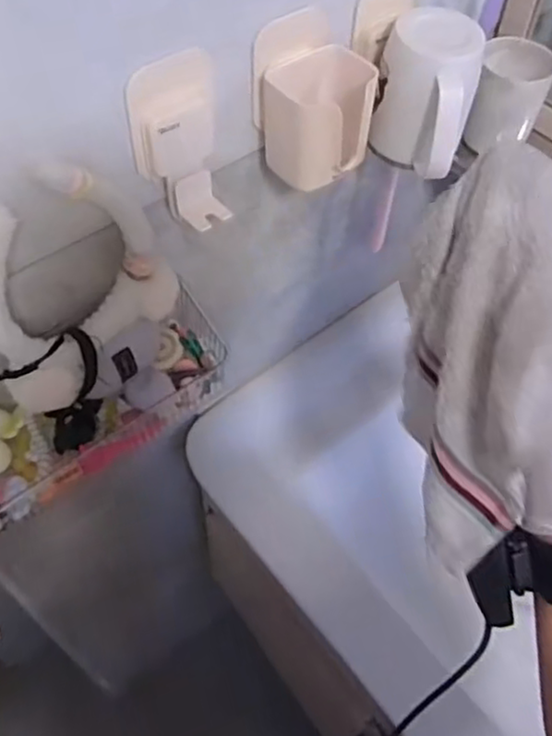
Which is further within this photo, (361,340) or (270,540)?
(361,340)

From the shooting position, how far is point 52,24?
1.232 ft

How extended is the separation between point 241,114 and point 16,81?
17.8cm

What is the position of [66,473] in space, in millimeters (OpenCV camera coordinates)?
(-156, 75, 524)

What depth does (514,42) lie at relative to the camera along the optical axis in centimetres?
62.2

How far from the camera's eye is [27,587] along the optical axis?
2.866 feet

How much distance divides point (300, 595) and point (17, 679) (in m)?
1.093

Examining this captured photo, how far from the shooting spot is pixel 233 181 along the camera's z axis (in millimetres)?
565

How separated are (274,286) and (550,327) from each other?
42.3cm

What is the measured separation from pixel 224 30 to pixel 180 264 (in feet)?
0.655

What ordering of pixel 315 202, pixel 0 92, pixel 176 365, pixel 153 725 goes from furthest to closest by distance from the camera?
1. pixel 153 725
2. pixel 315 202
3. pixel 176 365
4. pixel 0 92

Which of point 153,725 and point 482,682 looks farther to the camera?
point 153,725

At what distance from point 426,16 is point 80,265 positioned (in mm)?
324

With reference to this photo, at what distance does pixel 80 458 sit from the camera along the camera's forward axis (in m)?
0.527

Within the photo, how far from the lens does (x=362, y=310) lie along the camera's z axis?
84.2cm

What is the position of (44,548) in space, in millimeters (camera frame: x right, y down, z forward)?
(-270, 206, 834)

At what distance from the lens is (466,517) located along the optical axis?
1.380 feet

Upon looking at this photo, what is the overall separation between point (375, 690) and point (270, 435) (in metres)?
0.272

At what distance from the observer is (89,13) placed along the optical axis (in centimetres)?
38.3

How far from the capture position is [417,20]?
0.497 m

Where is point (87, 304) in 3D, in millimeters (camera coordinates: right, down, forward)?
(-148, -52, 540)

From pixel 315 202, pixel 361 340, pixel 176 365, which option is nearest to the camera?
pixel 176 365

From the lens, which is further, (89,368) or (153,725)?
(153,725)
